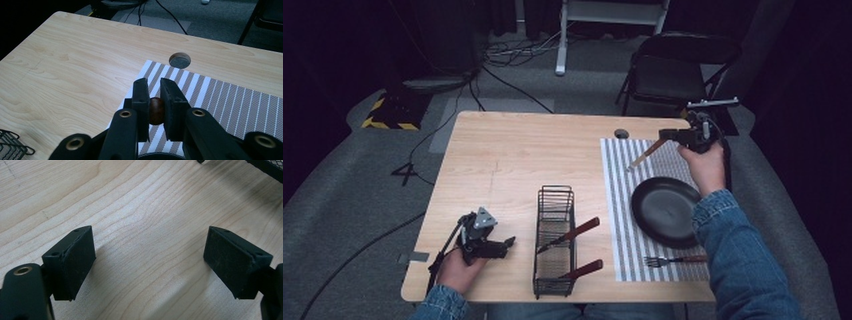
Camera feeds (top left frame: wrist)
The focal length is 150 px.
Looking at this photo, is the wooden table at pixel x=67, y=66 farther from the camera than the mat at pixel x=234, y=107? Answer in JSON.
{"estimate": true}
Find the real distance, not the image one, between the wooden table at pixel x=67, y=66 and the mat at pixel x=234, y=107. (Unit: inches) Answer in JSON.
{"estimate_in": 16.1}
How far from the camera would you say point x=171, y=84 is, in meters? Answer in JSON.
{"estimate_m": 0.099}
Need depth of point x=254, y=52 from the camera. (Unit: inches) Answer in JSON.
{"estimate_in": 12.2}
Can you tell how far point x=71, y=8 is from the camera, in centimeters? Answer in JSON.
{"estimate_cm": 148.1}
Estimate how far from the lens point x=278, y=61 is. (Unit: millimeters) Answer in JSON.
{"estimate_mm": 289}
